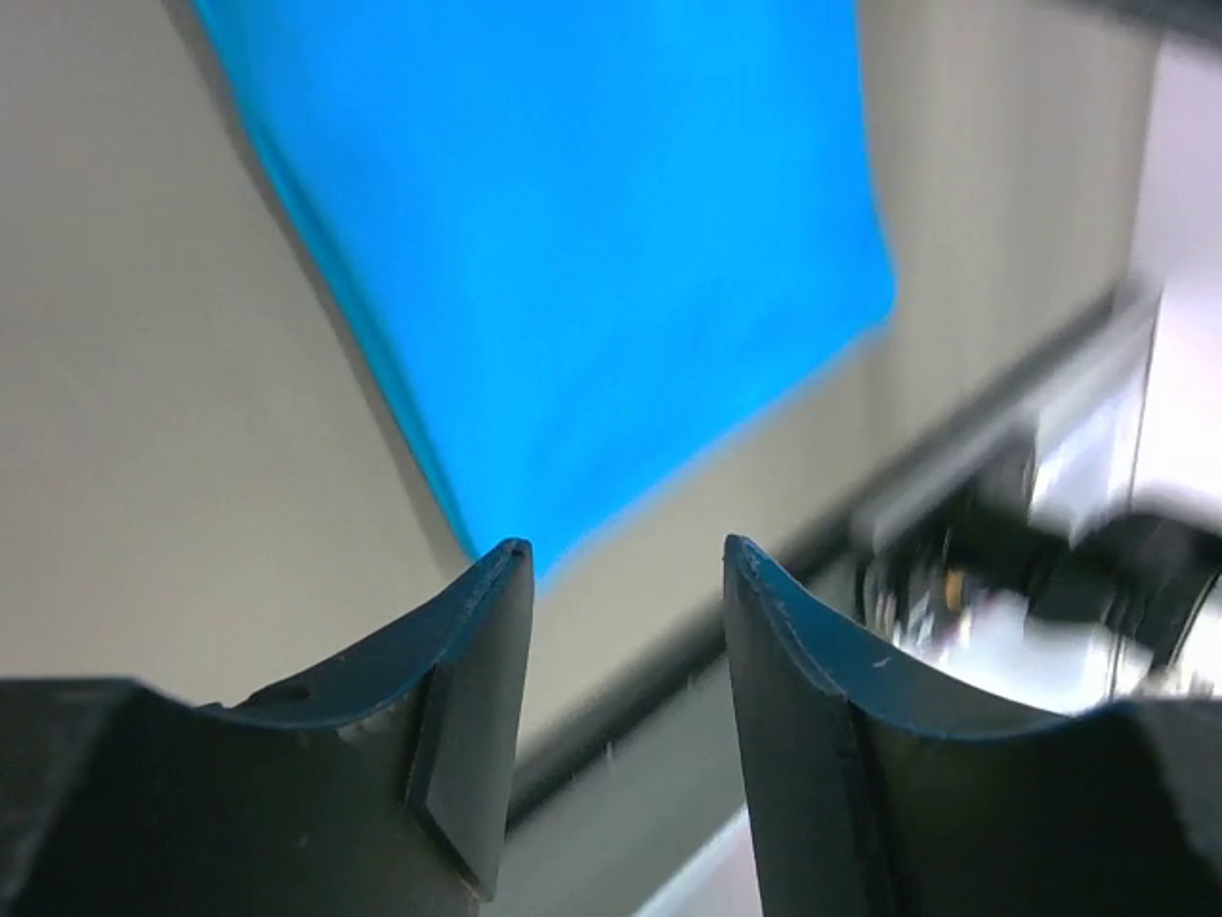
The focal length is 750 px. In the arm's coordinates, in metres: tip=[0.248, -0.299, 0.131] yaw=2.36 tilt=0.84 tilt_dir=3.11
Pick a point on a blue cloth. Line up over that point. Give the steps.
Blue cloth: pixel (587, 224)
Spot straight below the gripper: (399, 427)
Offset right in the picture ≈ 0.070 m
Offset up in the picture ≈ 0.060 m
Picture right, in the arm's axes = (cos(yaw), sin(yaw)) = (cos(2.36), sin(2.36)) = (-0.710, 0.704)
Picture up, in the arm's axes = (-sin(yaw), cos(yaw)) = (-0.704, -0.710)
Move = offset right × picture right + offset up × picture up = 0.070 × (-0.710, 0.704) + 0.060 × (-0.704, -0.710) = (-0.092, 0.007) m
New position = tip + move = (0.248, -0.299) + (-0.092, 0.007) = (0.156, -0.292) m
Length of the move = √((-0.092)² + 0.007²) = 0.092 m
Already lined up (within 0.02 m)? 0.092 ≥ 0.02, so no
